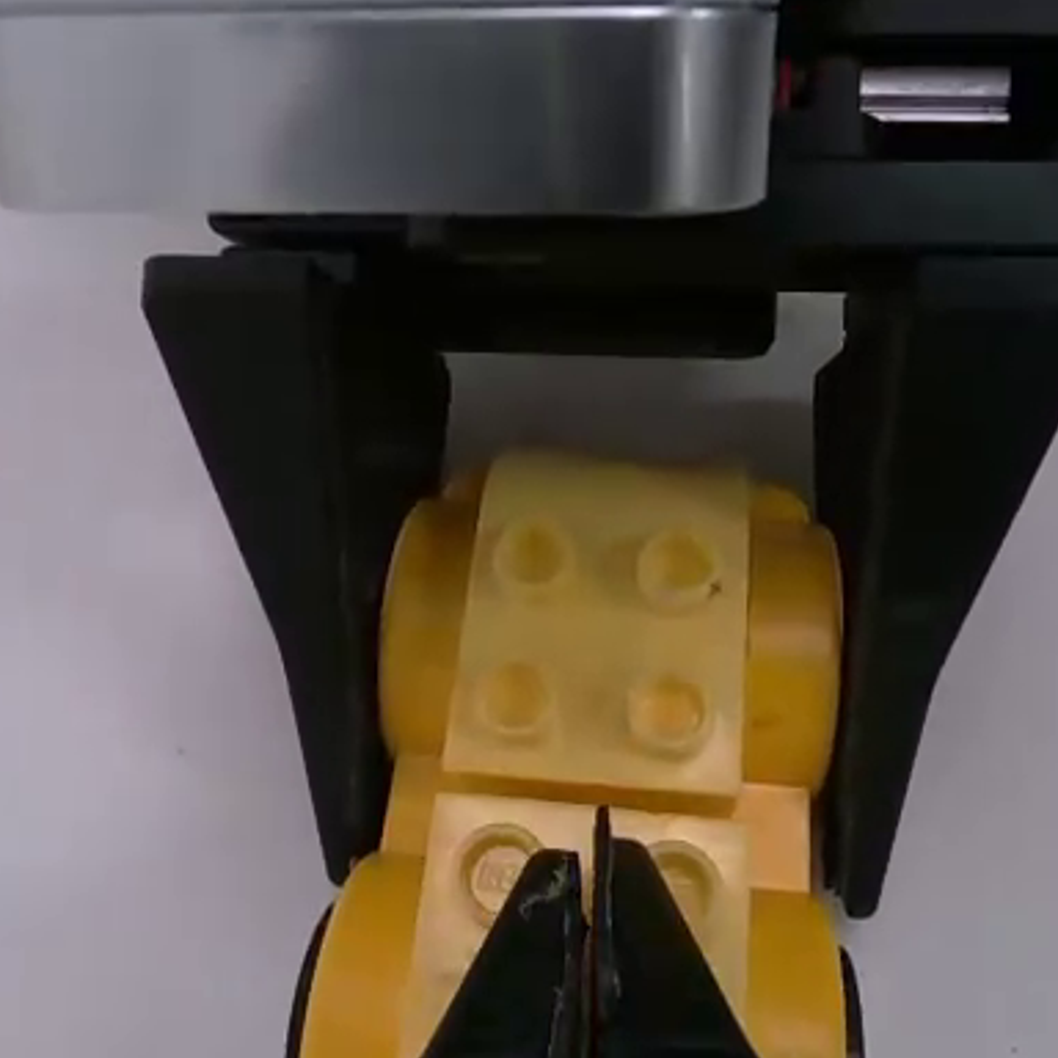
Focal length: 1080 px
> Set the gripper width for the light yellow block near (599,659): how wide is it?
0.031 metres
> Where along the depth axis is the light yellow block near (599,659), counting from the camera?
0.120 metres
